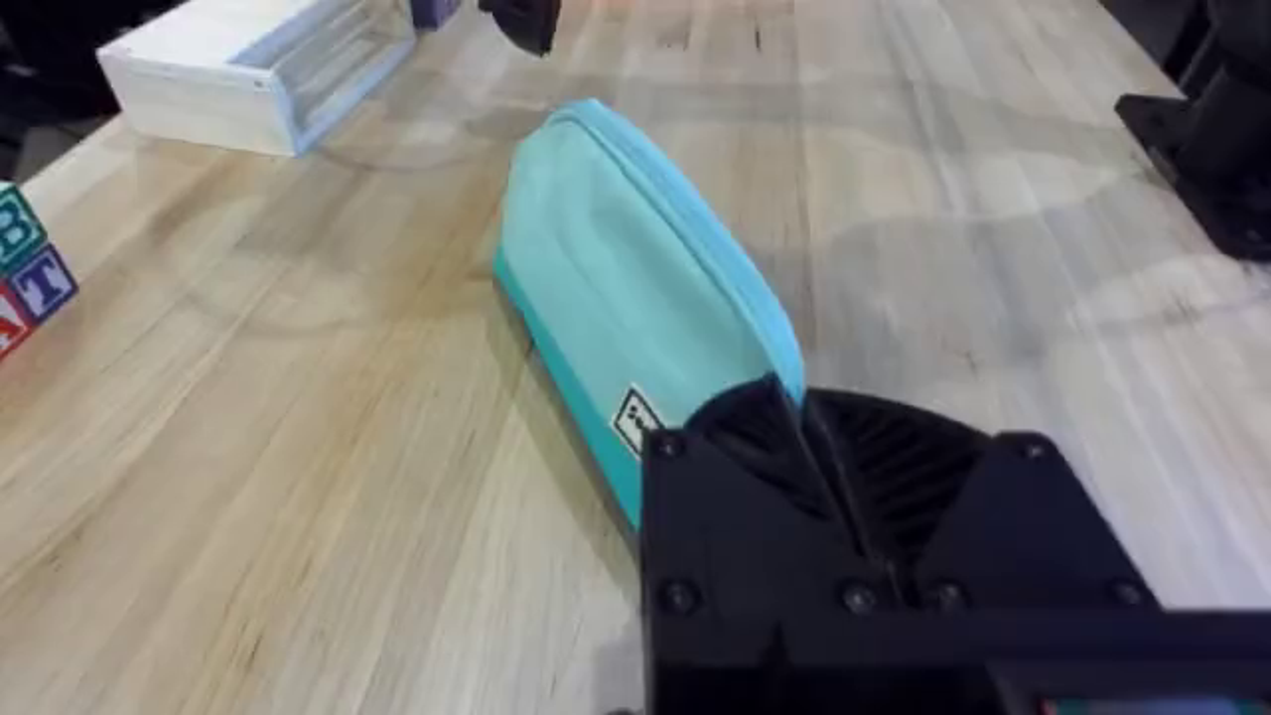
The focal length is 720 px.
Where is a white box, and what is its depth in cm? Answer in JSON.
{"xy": [245, 72], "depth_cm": 42.0}
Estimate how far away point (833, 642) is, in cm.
9.3
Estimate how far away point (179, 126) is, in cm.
45.2
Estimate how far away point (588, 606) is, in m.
0.250
